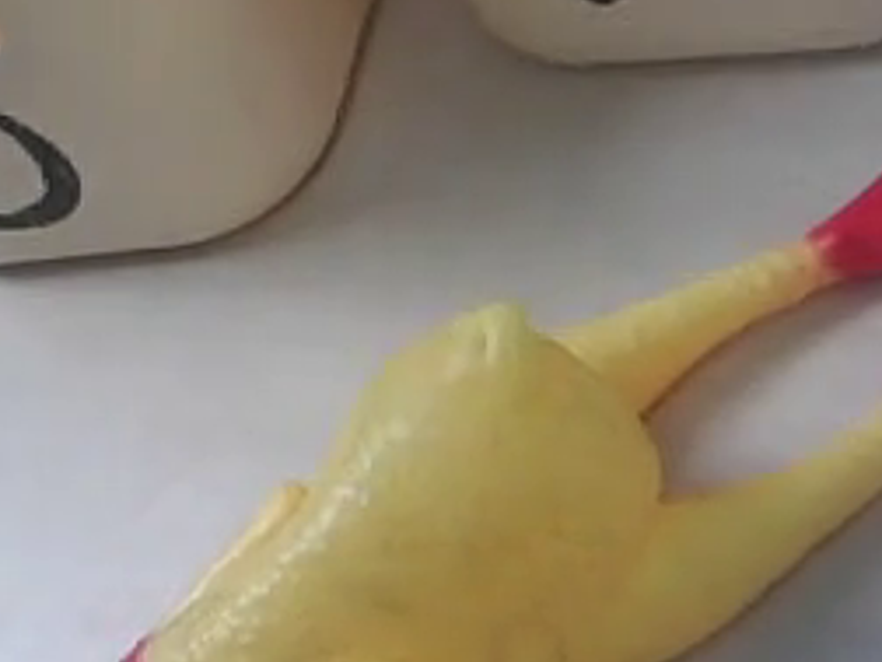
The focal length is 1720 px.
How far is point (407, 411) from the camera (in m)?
0.349
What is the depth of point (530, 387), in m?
0.353
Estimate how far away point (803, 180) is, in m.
0.434
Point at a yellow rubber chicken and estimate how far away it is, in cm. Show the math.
Pixel: (488, 555)
Edges: (528, 318), (677, 654)
Span in pixels = √((677 - 528)² + (654 - 318)²) = 368 px
Actual span ≈ 7.7 cm
Depth = focal length × actual span / span in pixels = 1720 × 7.7 / 368 = 36.0 cm
